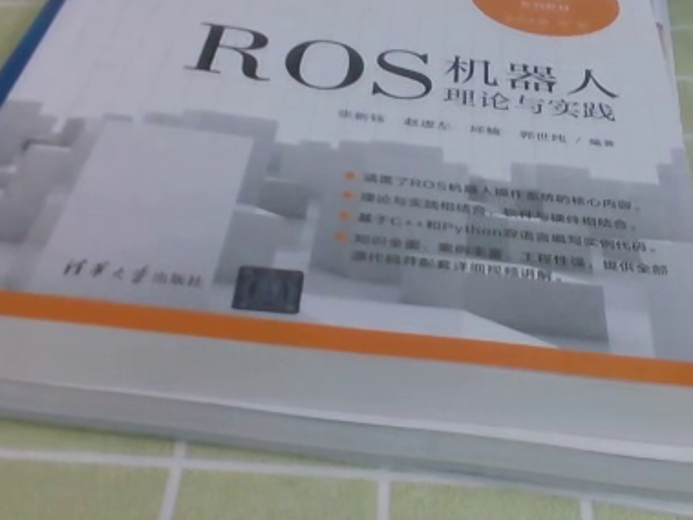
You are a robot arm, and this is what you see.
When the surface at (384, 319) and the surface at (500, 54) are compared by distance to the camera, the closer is the surface at (384, 319).
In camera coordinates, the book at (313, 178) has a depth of two hundred ninety-four millimetres.
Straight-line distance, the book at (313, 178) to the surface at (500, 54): eighty-seven millimetres.
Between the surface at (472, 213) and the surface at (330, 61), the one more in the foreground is the surface at (472, 213).
